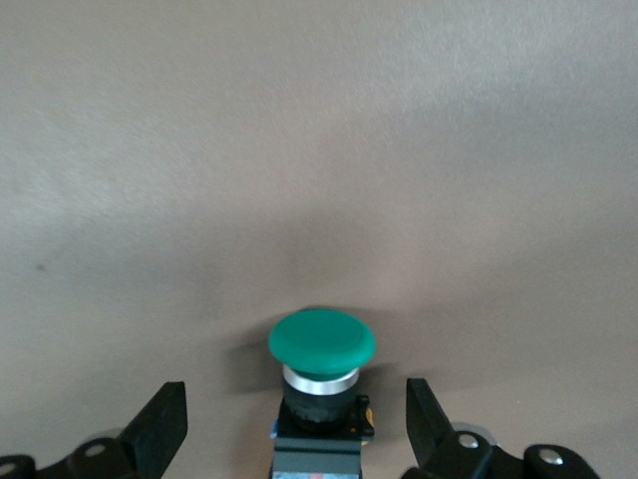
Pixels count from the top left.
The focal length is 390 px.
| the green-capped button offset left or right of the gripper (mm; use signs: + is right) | 10 |
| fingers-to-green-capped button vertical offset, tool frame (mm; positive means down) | -29 |
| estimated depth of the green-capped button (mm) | 136 |
